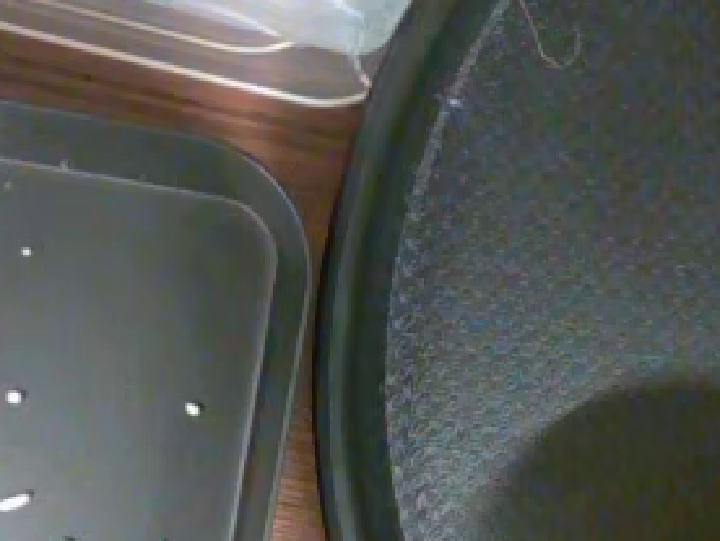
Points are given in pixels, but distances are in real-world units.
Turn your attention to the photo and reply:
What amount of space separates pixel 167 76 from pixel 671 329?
135 millimetres

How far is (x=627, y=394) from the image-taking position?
205mm

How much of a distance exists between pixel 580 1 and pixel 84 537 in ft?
0.56

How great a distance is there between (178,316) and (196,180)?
0.103 ft

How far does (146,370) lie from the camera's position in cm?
20.4

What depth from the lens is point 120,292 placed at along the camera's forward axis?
0.20 metres

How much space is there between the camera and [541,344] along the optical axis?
20.5 centimetres

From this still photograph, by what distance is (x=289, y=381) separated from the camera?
0.669ft

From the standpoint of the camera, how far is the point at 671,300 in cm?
20.5

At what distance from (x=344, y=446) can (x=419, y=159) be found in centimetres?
6.8

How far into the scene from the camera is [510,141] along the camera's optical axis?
20.3cm

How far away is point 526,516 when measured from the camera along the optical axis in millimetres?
206

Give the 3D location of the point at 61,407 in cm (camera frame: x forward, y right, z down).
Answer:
(20.4, -6.6, 3.1)

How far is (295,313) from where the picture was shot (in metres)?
0.20

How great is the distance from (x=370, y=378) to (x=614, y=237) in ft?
0.23

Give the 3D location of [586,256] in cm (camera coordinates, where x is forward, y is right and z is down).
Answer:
(20.4, 5.6, -0.4)

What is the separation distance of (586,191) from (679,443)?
2.73 inches

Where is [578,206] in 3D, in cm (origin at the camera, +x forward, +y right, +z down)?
(20.4, 5.4, -1.6)
